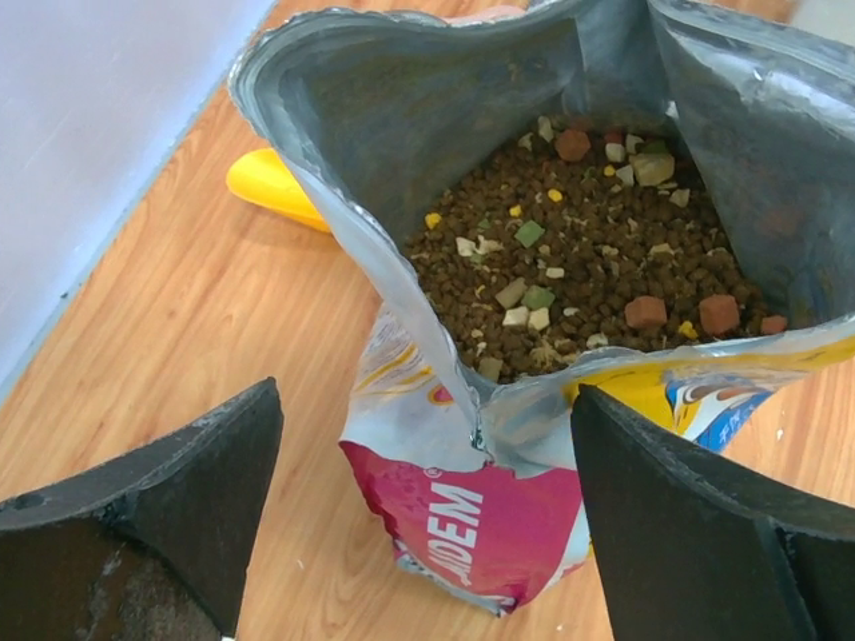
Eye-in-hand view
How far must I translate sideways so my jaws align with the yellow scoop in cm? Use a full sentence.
To be in line with the yellow scoop, the fingertips should slide 14 cm left.
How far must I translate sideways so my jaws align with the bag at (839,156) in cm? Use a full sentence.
To be in line with the bag, the fingertips should slide 12 cm right.
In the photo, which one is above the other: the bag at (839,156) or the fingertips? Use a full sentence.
In the photo, the bag at (839,156) is above the fingertips.
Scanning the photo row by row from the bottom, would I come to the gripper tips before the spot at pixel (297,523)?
No.
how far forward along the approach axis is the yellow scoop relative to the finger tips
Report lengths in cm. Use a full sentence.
The yellow scoop lies ahead of the gripper tips, along the gripper axis, by 30 cm.
